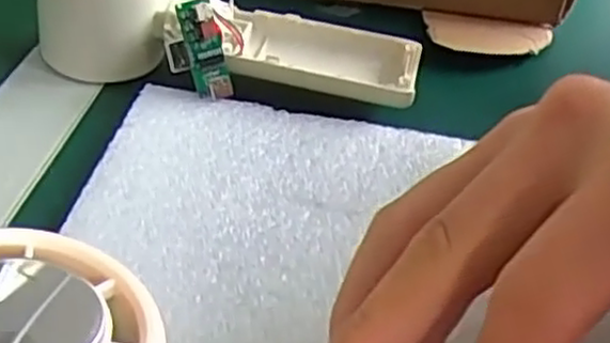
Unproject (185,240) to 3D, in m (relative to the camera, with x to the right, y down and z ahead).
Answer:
(-0.038, 0.022, 0.253)

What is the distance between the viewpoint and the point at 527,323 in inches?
6.12

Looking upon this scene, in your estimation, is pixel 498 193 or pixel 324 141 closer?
pixel 498 193

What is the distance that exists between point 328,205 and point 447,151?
0.058 m

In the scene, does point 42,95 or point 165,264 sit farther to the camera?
point 42,95

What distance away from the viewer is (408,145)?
0.999 feet

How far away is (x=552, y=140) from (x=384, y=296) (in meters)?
0.050

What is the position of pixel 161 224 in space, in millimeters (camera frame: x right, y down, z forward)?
(-47, 17, 257)

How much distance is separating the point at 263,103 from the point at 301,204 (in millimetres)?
59

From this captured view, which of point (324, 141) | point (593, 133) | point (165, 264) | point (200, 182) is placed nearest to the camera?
point (593, 133)

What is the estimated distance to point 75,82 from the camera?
0.334 m

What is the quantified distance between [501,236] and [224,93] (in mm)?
166

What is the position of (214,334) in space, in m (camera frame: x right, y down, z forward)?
(-0.026, 0.046, 0.226)

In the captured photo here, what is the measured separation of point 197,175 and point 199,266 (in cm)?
4.4

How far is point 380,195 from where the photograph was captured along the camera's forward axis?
28.2 cm

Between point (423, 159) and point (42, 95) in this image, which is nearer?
point (423, 159)

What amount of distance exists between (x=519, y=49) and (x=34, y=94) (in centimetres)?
22.9

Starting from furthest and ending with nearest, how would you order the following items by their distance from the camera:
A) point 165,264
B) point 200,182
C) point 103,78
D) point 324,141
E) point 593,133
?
point 103,78
point 324,141
point 200,182
point 165,264
point 593,133

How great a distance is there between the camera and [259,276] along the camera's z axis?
247 mm

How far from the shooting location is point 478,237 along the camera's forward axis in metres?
0.174

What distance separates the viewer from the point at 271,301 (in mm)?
239

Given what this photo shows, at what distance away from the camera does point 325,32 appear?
0.349 metres

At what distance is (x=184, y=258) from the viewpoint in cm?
24.7
